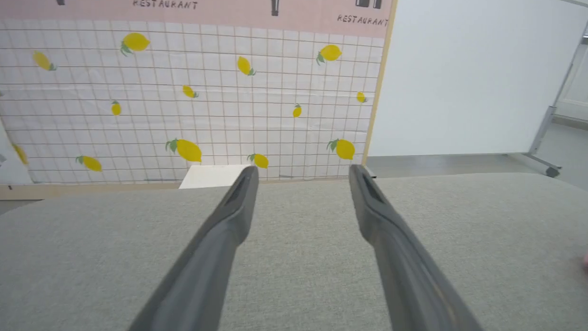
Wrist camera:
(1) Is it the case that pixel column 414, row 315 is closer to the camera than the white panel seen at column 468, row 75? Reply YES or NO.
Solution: YES.
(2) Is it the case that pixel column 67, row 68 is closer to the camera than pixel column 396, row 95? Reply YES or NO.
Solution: YES.
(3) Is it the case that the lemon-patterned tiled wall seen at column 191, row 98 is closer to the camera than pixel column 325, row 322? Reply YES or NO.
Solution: NO.
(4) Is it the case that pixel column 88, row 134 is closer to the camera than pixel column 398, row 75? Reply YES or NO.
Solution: YES.
